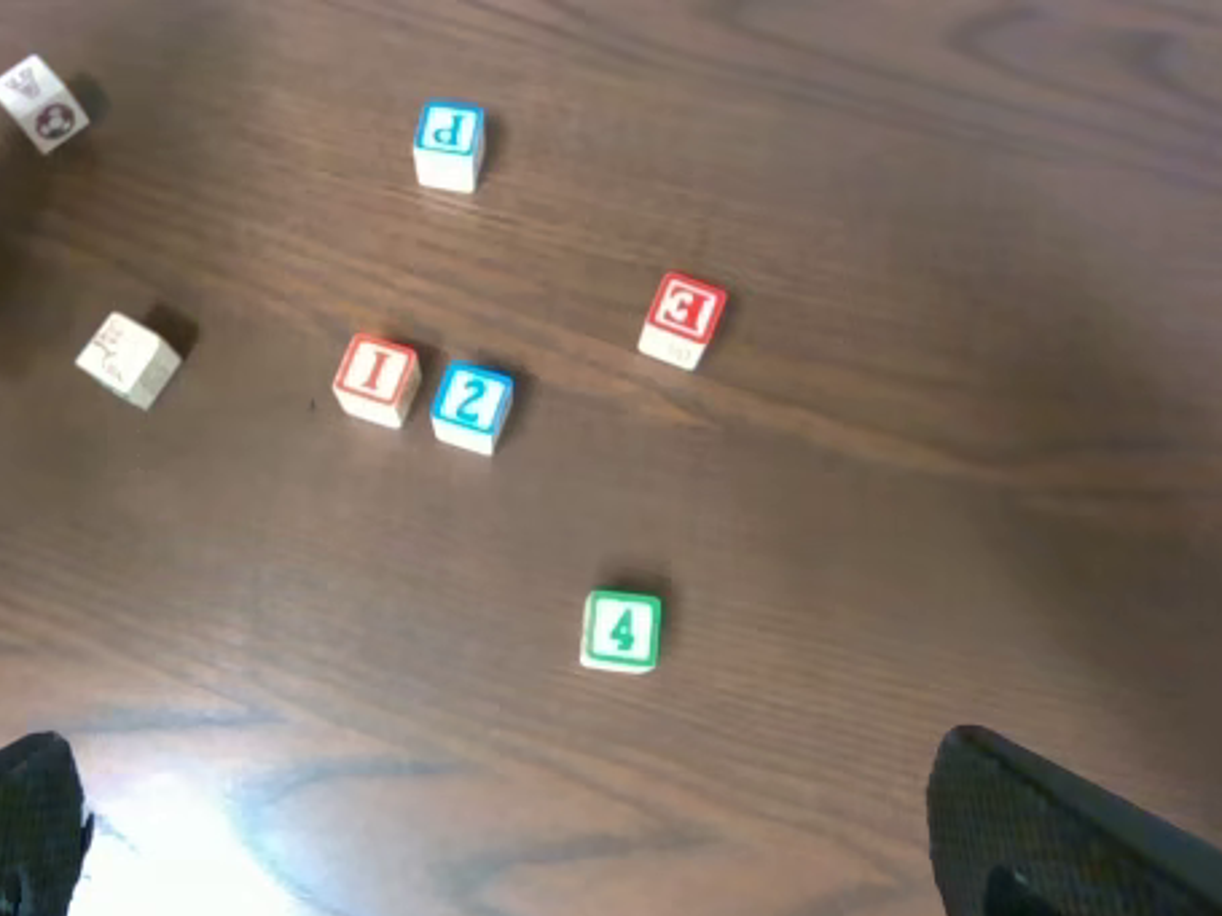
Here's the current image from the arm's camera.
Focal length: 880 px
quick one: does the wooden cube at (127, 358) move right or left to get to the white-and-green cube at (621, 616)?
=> Right.
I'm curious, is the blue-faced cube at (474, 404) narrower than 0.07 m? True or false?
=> True.
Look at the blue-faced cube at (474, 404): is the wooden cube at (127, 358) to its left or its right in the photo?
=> Left.
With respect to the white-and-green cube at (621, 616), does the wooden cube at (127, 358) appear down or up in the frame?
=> Up.
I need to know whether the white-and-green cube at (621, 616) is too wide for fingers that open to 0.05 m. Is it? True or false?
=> False.
